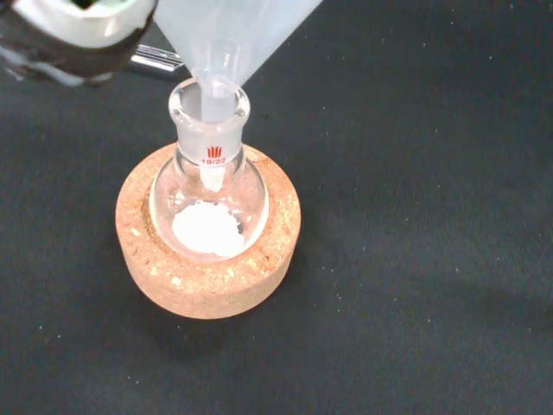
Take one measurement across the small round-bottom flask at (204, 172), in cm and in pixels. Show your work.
Actual size ≈ 4.1 cm
Opposite edges: (165, 165), (263, 183)
Apparent size = sqrt((263 - 165)^2 + (183 - 165)^2) = 100 px
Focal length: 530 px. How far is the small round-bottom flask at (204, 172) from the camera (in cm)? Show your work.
Distance from the camera = focal length * actual size / apparent size = 530 * 4.1 / 100 = 21.7 cm
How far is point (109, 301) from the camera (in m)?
0.23
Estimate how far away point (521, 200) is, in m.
0.29
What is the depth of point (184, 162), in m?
0.19
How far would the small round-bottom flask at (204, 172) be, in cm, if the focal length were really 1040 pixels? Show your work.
Distance from the camera = focal length * actual size / apparent size = 1040 * 4.1 / 100 = 42.6 cm
